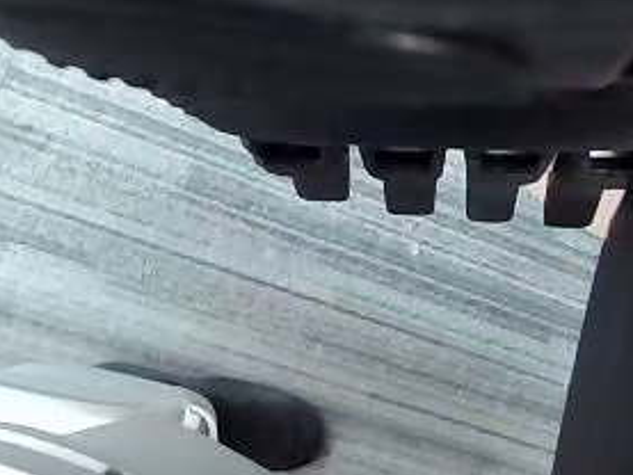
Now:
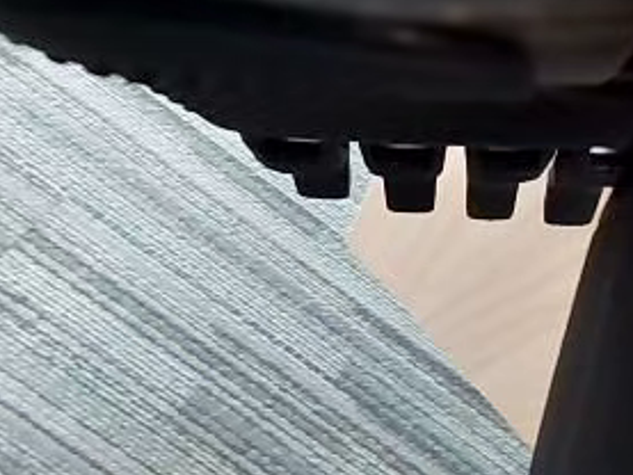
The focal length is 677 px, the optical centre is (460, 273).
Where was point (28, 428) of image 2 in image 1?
[77, 225]
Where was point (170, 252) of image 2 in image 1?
hidden
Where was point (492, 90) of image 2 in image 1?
on the gripper
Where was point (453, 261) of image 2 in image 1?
out of view
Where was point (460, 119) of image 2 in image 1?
on the gripper
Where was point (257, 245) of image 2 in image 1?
hidden
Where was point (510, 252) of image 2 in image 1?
out of view
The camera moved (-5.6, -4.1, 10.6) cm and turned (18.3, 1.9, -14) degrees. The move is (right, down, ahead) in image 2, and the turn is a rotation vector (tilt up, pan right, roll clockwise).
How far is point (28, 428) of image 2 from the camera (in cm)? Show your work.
Match in image 1: (77, 225)
Lens distortion: small
With the camera's turn undone = (77, 225) rotated by (-18.3, -1.9, 14) degrees = (41, 345)
Parallax in y = 345 - 428 = -83 px
Pixels from centre = 345 - 273 = 72 px
Depth = (focal length · move down - pixels from centre · move ahead) / parallax = (677 · (-4.1) - 72 · 10.6) / (-83) = (-2775.7 - 763.2) / (-83) = -3538.9 / (-83) = 42.6 cm
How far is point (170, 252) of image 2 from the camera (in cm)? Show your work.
Match in image 1: hidden, so can't triangulate
Depth ≈ 49.1 cm
